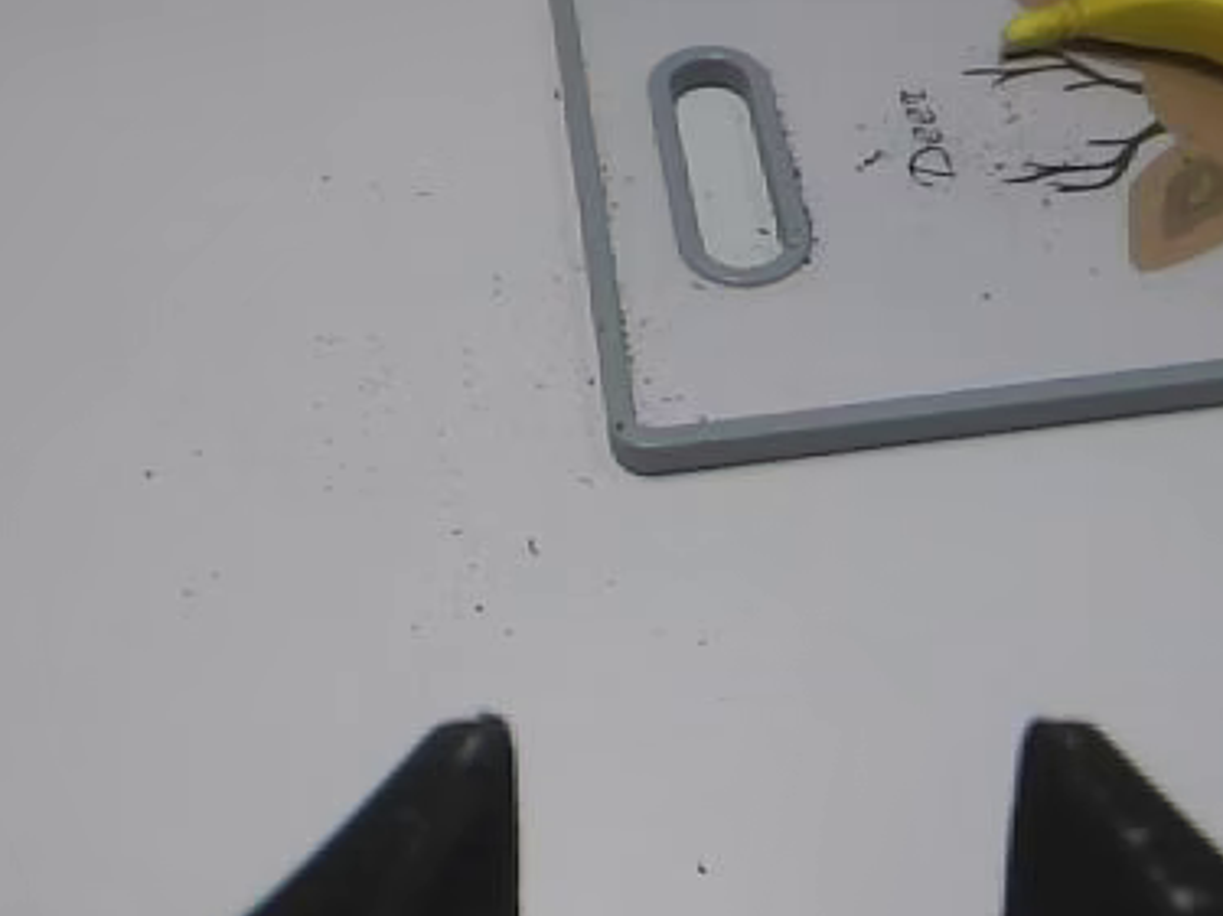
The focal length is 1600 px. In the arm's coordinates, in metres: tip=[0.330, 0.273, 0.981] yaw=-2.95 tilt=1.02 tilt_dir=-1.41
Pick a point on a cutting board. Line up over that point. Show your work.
Cutting board: at (758, 379)
Where the gripper would land: below the picture
Gap right in the picture ≈ 0.013 m
Gap up in the picture ≈ 0.232 m
Picture right, in the arm's axes = (cos(yaw), sin(yaw)) = (cos(-2.95), sin(-2.95)) = (-0.982, -0.190)
Picture up, in the arm's axes = (-sin(yaw), cos(yaw)) = (0.190, -0.982)
Move = gap right × picture right + gap up × picture up = 0.013 × (-0.982, -0.190) + 0.232 × (0.190, -0.982) = (0.031, -0.230) m
Target = tip + move = (0.330, 0.273) + (0.031, -0.230) = (0.361, 0.043) m
Length of the move = √(0.031² + (-0.230)²) = 0.232 m
Already lined up (within 0.02 m)? 0.232 ≥ 0.02, so no
